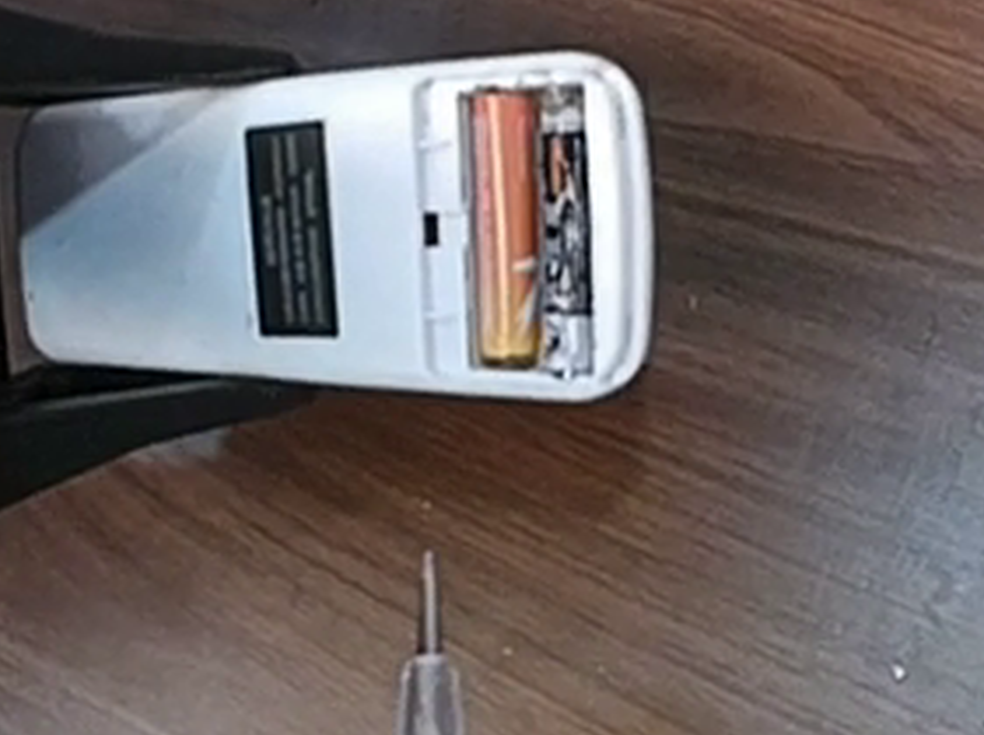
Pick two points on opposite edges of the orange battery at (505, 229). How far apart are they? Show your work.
Real span: about 4.4 cm
Endpoints: (503, 92), (508, 365)
Span in the image = sqrt((508 - 503)^2 + (365 - 92)^2) = 273 px
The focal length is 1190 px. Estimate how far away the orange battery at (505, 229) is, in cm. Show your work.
Depth = focal length * real span / span in the image = 1190 * 4.4 / 273 = 19.2 cm
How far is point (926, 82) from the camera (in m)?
0.274
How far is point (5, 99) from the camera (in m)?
0.203
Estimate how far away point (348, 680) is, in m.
0.275
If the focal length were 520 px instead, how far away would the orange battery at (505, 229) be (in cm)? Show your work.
Depth = focal length * real span / span in the image = 520 * 4.4 / 273 = 8.4 cm
